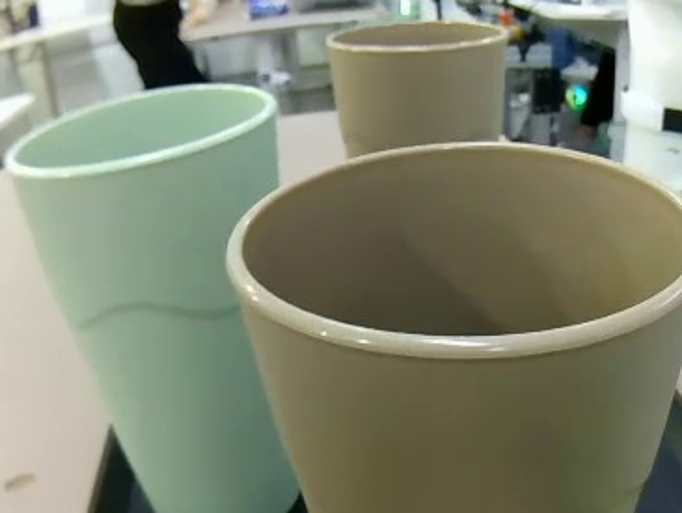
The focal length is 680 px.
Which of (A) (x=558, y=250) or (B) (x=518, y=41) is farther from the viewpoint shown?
(B) (x=518, y=41)

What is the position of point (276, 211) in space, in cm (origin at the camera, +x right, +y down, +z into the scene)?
(-1.3, -0.9, 13.3)

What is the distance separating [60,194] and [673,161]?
0.621 meters

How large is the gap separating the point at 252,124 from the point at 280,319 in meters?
0.106

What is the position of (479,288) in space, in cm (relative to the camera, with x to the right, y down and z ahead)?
(3.3, 0.7, 16.0)

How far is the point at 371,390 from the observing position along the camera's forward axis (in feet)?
0.304

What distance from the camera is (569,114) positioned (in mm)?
2527

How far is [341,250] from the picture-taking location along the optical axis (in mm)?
149

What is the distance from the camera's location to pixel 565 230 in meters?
0.147

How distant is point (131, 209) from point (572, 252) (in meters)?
0.112

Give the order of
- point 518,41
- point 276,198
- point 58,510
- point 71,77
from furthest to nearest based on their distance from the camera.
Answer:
1. point 71,77
2. point 518,41
3. point 58,510
4. point 276,198

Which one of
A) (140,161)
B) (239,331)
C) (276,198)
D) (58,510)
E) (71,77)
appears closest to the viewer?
(276,198)

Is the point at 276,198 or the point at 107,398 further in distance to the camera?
the point at 107,398

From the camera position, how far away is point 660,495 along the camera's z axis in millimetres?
245

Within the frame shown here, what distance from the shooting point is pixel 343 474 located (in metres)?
0.107

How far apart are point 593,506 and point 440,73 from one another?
0.705 feet

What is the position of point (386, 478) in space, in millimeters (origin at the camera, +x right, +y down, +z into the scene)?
(7, 34, 101)

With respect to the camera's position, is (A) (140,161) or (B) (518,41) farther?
(B) (518,41)

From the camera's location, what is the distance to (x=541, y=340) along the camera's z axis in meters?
0.085

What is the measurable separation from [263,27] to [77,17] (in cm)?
203.7

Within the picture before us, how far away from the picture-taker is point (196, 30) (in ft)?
6.372

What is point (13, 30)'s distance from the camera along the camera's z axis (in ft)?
11.098

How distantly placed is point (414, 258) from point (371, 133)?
0.156 m
